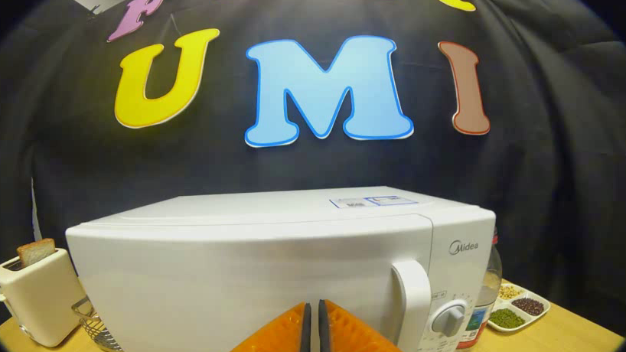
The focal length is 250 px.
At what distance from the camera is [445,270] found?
6.34 inches

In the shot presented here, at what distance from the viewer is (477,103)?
52.1 cm

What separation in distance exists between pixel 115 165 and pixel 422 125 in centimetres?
73.8

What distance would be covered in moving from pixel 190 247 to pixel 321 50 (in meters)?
0.544

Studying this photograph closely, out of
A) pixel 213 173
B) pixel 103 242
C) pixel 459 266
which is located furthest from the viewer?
pixel 213 173

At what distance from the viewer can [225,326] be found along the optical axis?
0.143 metres

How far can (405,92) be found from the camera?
1.682 ft

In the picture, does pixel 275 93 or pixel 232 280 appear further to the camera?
pixel 275 93

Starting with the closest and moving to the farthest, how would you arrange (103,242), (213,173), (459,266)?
1. (103,242)
2. (459,266)
3. (213,173)

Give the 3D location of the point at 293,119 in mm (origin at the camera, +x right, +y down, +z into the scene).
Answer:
(-40, -134, 506)

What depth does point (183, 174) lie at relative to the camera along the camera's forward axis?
497 mm

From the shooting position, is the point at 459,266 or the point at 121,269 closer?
the point at 121,269

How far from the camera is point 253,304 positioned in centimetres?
14.3

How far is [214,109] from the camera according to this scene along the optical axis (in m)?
0.503

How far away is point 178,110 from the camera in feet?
1.632

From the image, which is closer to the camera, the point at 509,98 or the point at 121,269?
the point at 121,269

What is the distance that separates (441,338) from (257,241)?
0.208 metres

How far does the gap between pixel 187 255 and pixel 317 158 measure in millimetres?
388

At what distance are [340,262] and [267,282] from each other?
0.049 m

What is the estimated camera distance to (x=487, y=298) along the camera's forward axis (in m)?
0.201

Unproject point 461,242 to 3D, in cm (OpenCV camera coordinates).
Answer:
(11.5, 5.5, 16.3)

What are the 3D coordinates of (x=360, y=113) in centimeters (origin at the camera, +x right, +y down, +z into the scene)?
(9.8, -15.2, 50.8)

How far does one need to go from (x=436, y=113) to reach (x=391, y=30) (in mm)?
278
